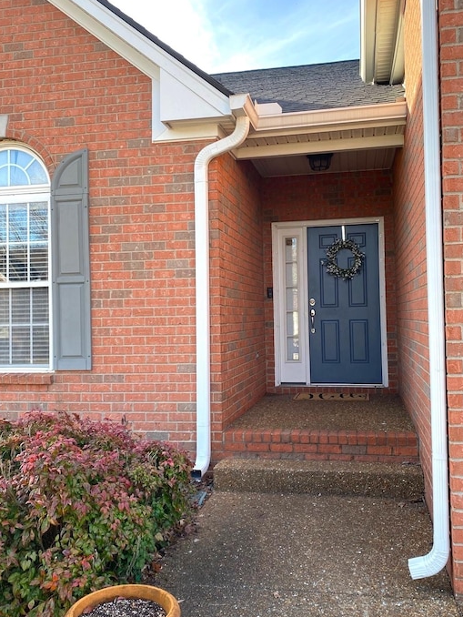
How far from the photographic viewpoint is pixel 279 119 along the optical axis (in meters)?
4.74

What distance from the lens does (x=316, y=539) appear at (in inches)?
131

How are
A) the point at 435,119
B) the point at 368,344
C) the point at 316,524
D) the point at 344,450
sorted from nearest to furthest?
the point at 435,119 < the point at 316,524 < the point at 344,450 < the point at 368,344

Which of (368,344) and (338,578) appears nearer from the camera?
(338,578)

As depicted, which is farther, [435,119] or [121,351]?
[121,351]

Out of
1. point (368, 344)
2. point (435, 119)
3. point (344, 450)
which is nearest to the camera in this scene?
point (435, 119)

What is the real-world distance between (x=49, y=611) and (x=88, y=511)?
420 millimetres

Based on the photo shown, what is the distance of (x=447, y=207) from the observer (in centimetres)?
267

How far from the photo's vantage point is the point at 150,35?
4.51m

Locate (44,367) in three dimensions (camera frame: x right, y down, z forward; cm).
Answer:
(-183, 57, 510)

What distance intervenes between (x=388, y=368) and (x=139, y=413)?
314cm

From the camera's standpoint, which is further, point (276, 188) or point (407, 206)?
point (276, 188)

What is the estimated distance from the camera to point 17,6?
498cm

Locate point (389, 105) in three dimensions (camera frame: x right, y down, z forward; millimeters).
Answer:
(1421, -1826, 4526)

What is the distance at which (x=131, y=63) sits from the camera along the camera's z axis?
473cm

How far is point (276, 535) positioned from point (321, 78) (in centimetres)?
598

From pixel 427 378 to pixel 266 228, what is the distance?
12.2 feet

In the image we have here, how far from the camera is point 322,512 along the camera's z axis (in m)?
3.71

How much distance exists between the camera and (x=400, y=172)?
5192 millimetres

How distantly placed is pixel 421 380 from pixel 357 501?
3.45 ft

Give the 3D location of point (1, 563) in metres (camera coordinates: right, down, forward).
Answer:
(-0.97, 1.08, 2.23)

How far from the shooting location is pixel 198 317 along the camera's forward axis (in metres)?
4.59

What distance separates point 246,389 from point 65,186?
2756mm
